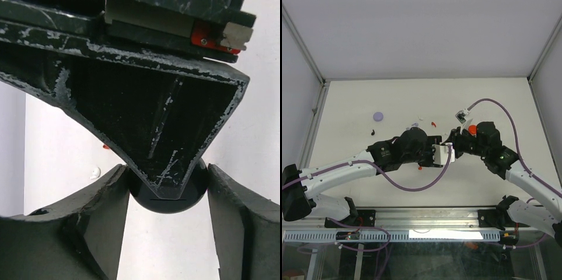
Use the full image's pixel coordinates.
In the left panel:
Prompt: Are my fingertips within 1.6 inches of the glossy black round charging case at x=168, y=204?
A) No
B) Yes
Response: B

